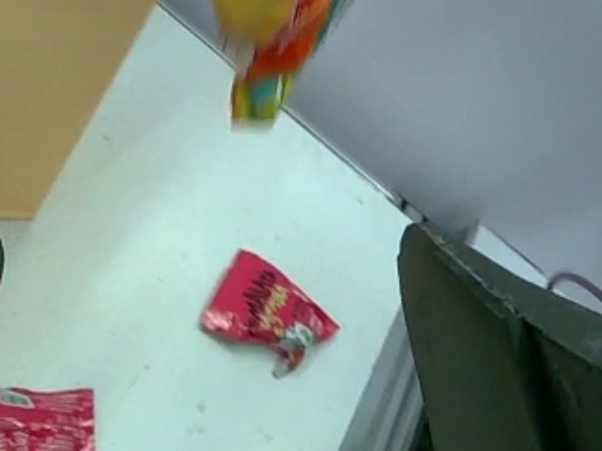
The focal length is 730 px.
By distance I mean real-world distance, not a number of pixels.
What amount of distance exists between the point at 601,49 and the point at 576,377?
0.66 metres

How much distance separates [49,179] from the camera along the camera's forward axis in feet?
1.61

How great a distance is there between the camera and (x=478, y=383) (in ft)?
0.36

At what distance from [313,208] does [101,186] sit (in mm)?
214

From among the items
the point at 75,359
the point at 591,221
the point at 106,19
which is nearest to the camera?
the point at 106,19

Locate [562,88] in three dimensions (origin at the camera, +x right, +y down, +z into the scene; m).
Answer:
(0.243, -0.130, 0.702)

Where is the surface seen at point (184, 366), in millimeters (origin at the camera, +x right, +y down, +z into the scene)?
(-85, 102, 535)

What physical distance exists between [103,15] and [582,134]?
517 millimetres

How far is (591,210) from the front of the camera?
76.8cm

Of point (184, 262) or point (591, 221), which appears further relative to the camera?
point (591, 221)

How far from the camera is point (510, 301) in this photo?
0.340ft

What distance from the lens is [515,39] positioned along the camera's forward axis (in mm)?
689

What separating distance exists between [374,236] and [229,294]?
201 millimetres

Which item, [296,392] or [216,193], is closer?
[296,392]

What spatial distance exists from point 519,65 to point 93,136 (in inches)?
15.80

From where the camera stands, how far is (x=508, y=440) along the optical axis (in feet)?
0.33

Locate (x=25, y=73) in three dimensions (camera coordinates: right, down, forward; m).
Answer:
(-0.151, -0.083, 0.380)

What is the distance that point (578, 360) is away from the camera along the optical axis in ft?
0.27

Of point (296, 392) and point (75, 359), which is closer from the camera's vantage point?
point (75, 359)

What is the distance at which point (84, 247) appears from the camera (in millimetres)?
538

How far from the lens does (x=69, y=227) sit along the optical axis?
539 millimetres

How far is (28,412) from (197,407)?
4.90 inches

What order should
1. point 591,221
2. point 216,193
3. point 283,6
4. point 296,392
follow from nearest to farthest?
point 283,6 < point 296,392 < point 216,193 < point 591,221
